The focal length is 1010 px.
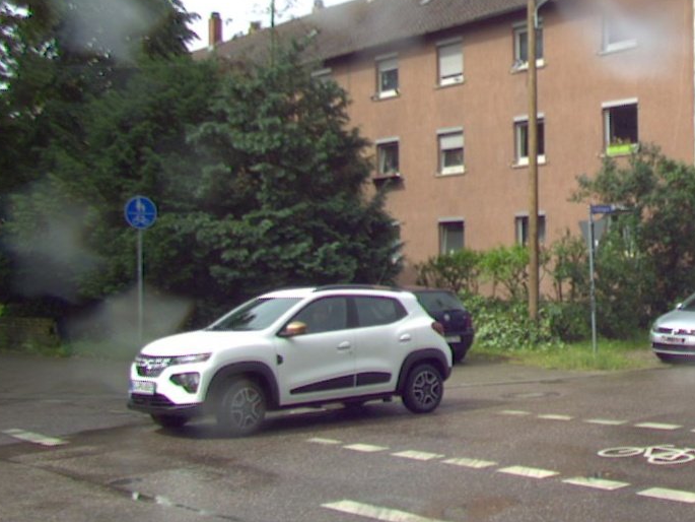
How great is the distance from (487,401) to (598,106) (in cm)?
1607

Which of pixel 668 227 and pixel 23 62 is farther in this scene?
pixel 23 62

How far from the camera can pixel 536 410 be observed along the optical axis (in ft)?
37.9

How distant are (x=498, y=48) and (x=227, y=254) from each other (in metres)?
12.3

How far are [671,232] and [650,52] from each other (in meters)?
5.29

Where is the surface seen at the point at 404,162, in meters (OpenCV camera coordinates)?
(1.92, -3.14, 33.57)

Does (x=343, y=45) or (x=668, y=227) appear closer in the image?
(x=668, y=227)

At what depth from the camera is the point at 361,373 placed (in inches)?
450

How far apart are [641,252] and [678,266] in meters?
2.36

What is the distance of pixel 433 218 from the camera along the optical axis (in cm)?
3241

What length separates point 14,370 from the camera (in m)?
19.0

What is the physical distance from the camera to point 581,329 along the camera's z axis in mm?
22198

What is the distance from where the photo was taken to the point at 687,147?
24.6m

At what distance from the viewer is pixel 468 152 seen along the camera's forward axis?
102 feet

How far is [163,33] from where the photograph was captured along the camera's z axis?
3386 cm

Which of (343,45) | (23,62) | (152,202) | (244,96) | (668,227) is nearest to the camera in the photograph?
(152,202)

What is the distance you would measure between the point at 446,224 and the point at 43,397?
60.1 ft

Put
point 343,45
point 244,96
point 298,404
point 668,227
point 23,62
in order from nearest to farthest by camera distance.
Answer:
point 298,404, point 668,227, point 244,96, point 23,62, point 343,45

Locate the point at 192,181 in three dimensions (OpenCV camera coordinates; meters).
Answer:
(-3.27, -1.69, 23.27)

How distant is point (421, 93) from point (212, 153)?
36.5 ft

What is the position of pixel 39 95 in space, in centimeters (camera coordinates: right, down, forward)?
(-940, -505, 3438)

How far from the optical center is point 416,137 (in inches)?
1302

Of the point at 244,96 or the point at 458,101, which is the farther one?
the point at 458,101
